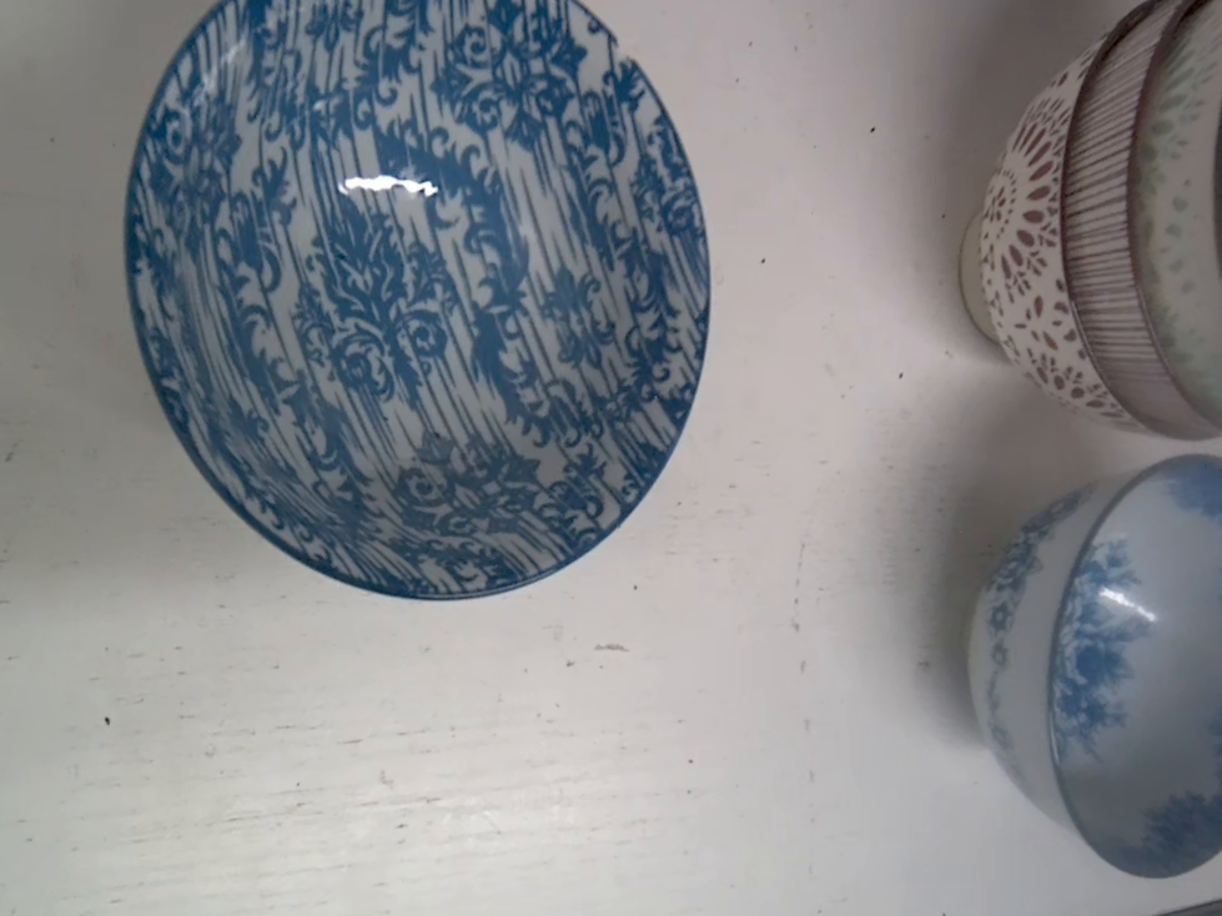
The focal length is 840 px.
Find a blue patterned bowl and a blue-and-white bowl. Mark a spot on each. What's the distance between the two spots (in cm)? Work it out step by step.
Blue patterned bowl: at (420, 233), depth: about 20.6 cm
Blue-and-white bowl: at (1136, 655), depth: about 29.8 cm
Offset across the image: about 27.0 cm
Depth offset = 29.8 - 20.6 = 9.2 cm
Total distance = sqrt(offset across the image^2 + depth offset^2) = sqrt(27.0^2 + 9.2^2) = 28.5 cm
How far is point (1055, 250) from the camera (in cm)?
21.9
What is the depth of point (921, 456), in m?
0.279
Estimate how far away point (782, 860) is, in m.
0.272
